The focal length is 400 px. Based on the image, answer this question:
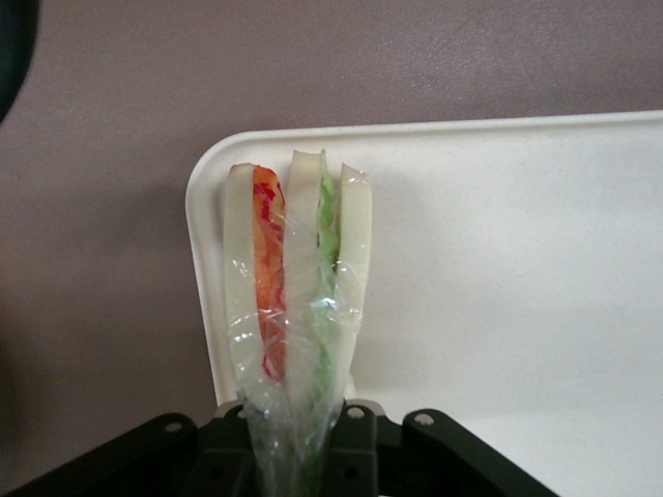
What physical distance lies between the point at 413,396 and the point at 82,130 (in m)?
0.21

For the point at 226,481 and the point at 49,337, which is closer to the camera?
the point at 226,481

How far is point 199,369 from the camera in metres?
0.22

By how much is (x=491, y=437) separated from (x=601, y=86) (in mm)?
180

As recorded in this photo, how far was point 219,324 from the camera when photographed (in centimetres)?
20.6

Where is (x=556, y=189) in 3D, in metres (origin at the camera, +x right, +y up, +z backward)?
(0.100, 0.029, -0.180)

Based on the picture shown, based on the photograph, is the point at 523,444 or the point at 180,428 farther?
the point at 523,444

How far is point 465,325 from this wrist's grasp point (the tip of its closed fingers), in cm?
8.8

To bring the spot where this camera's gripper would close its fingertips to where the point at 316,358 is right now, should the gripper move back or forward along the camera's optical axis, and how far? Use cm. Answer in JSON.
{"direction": "back", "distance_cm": 4.9}

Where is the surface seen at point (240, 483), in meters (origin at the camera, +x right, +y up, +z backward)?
(-0.020, -0.050, -0.086)

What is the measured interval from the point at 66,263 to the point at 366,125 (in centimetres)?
16.9

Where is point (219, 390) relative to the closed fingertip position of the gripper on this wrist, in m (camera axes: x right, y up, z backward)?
(-0.049, -0.020, -0.050)

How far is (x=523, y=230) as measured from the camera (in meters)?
0.19

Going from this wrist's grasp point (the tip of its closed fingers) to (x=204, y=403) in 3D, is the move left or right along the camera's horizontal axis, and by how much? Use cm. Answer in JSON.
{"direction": "left", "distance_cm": 6.2}

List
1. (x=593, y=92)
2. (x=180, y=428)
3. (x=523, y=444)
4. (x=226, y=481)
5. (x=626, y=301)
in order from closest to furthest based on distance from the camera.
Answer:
(x=226, y=481)
(x=180, y=428)
(x=593, y=92)
(x=626, y=301)
(x=523, y=444)

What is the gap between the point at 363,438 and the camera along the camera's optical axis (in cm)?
10.3

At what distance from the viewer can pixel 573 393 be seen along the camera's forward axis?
0.682 ft

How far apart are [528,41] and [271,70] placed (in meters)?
0.11

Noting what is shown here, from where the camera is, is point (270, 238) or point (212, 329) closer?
point (270, 238)

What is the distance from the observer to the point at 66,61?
180 millimetres

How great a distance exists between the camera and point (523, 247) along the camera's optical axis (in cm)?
18.8

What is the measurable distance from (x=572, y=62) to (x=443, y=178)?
6.9 centimetres

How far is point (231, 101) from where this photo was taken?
18.0 centimetres

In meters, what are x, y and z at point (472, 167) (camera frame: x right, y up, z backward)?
(0.062, 0.039, -0.179)

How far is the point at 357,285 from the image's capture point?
0.410ft

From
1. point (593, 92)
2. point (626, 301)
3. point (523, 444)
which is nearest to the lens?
point (593, 92)

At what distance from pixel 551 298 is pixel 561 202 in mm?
47
